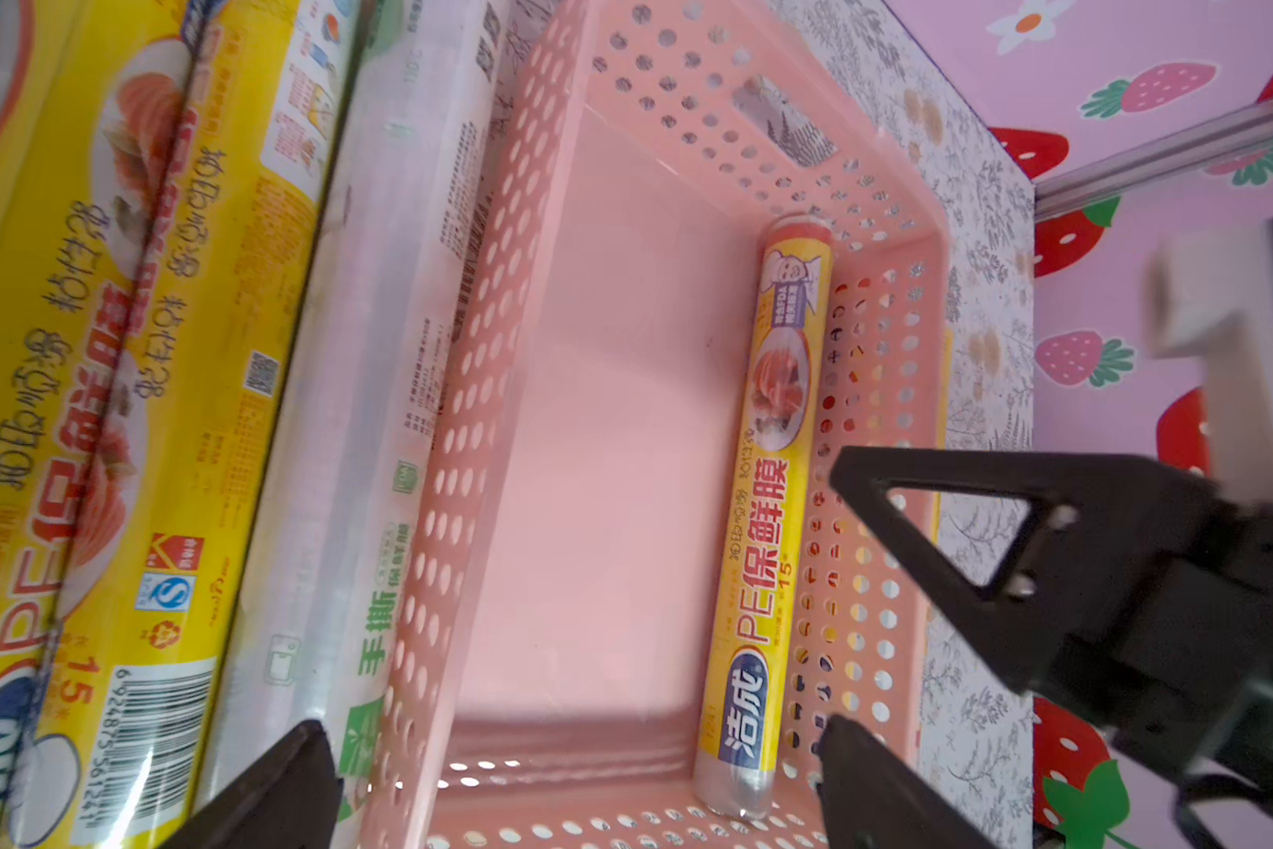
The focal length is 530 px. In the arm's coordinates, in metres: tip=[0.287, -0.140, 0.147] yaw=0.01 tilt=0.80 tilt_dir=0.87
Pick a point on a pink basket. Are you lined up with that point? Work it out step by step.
Pink basket: pixel (596, 379)
Where the gripper would land, going straight down: (474, 661)
Offset right in the picture ≈ 0.090 m
Offset up in the picture ≈ 0.094 m
Picture right, in the arm's axes = (cos(yaw), sin(yaw)) = (cos(0.01), sin(0.01)) = (1.000, 0.010)
Picture up, in the arm's axes = (-sin(yaw), cos(yaw)) = (-0.010, 1.000)
Move = offset right × picture right + offset up × picture up = 0.090 × (1.000, 0.010) + 0.094 × (-0.010, 1.000) = (0.089, 0.095) m
New position = tip + move = (0.287, -0.140) + (0.089, 0.095) = (0.376, -0.045) m
Distance to move = √(0.089² + 0.095²) = 0.130 m
Lined up (within 0.02 m)? 0.130 ≥ 0.02, so no
